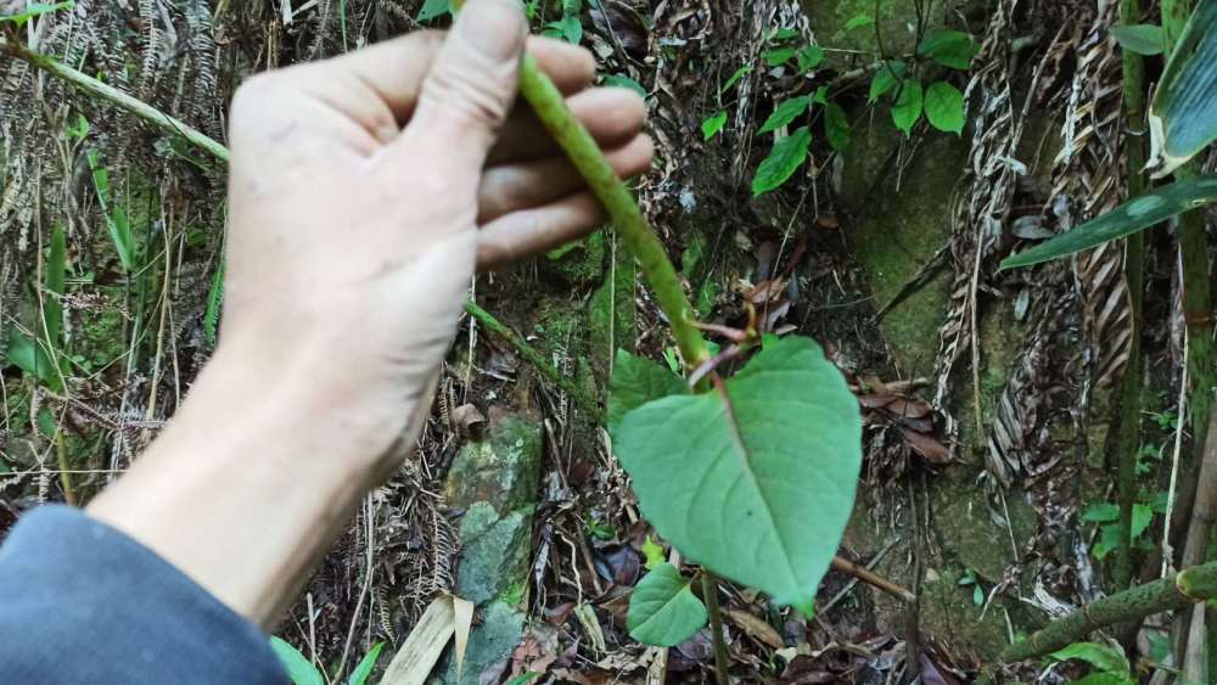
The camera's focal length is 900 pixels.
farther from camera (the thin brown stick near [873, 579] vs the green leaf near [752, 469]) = thin brown stick
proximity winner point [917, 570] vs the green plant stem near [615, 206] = green plant stem near [615, 206]
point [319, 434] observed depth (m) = 0.360
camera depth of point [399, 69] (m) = 0.410
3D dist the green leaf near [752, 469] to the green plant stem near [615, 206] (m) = 0.114
